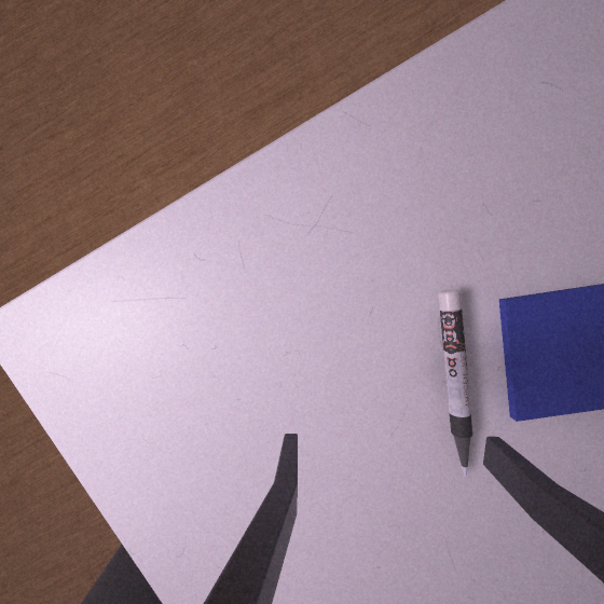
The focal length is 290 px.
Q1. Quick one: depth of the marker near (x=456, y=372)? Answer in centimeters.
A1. About 17.6 centimeters.

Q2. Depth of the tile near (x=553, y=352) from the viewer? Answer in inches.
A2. Around 7.1 inches.

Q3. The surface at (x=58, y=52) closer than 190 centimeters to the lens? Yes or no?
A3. yes

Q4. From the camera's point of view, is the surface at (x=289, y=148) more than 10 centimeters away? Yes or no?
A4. yes

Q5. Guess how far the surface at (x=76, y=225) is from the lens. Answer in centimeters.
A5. Its depth is about 108.9 centimeters.

